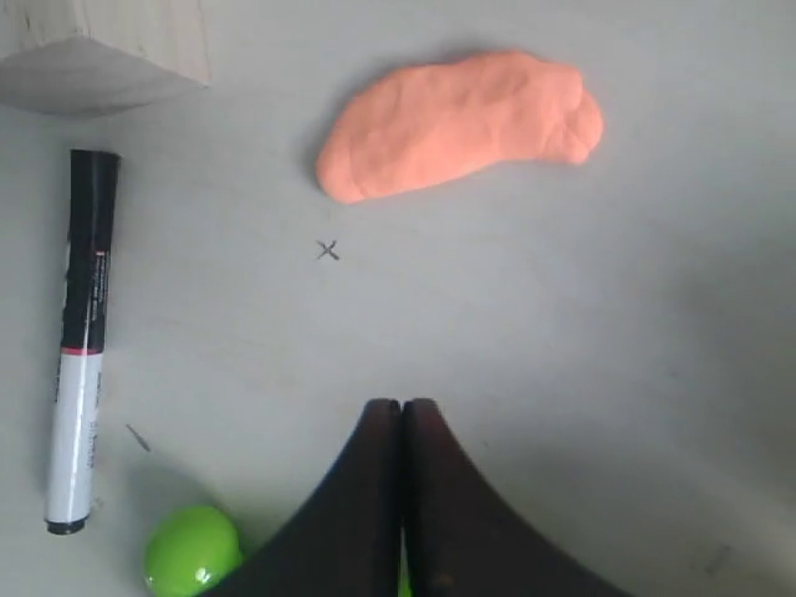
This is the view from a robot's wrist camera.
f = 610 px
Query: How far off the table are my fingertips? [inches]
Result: 3.1
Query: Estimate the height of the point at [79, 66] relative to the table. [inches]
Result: 1.7
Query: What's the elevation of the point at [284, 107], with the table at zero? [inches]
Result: 0.0
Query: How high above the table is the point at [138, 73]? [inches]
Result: 1.1
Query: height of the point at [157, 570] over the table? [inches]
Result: 1.2
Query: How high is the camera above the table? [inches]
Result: 7.6
